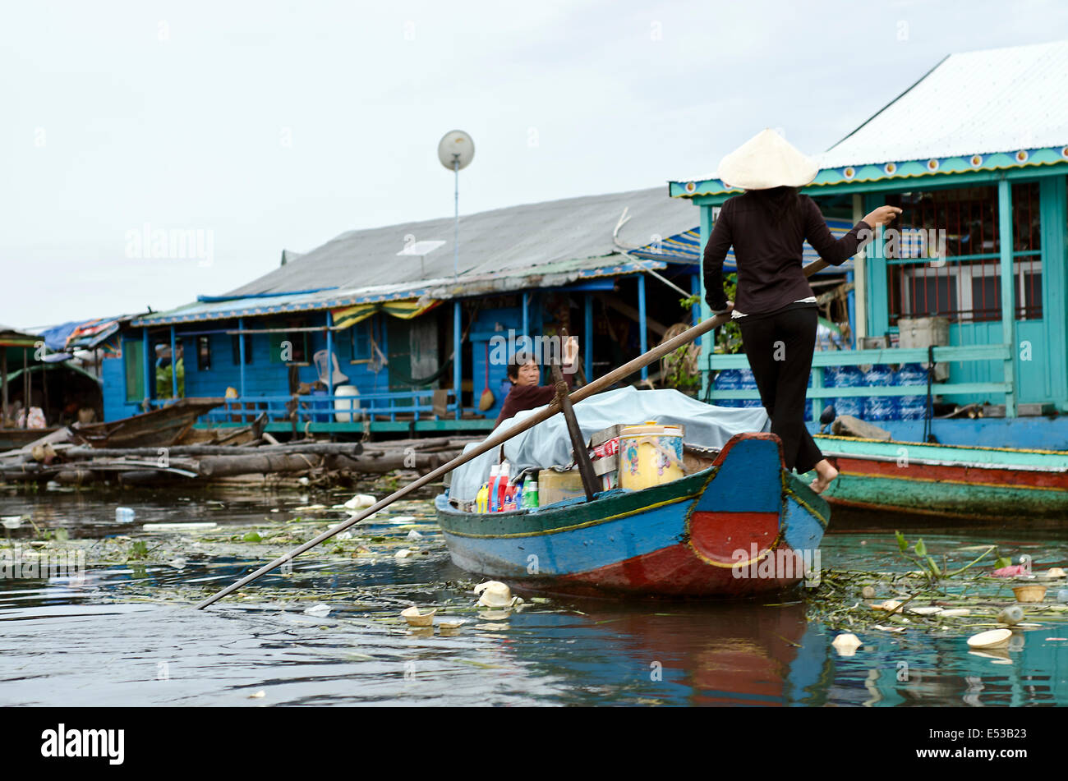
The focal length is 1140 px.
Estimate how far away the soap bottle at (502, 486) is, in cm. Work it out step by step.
Opposite edges: (506, 460), (497, 511)
True size ≈ 36.7 cm
Apparent size = √((506 − 497)² + (511 − 460)²) = 52 px
Distance from the camera = focal length × true size ÷ apparent size = 1140 × 36.7 ÷ 52 = 804.6 cm
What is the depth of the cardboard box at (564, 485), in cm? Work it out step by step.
Opposite edges: (538, 490), (584, 490)
True size ≈ 30.2 cm
Apparent size = 584 − 538 = 46 px
Distance from the camera = focal length × true size ÷ apparent size = 1140 × 30.2 ÷ 46 = 748.4 cm
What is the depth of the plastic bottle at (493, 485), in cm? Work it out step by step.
Opposite edges: (494, 464), (490, 512)
True size ≈ 34.2 cm
Apparent size = √((494 − 490)² + (512 − 464)²) = 48 px
Distance from the camera = focal length × true size ÷ apparent size = 1140 × 34.2 ÷ 48 = 812.2 cm
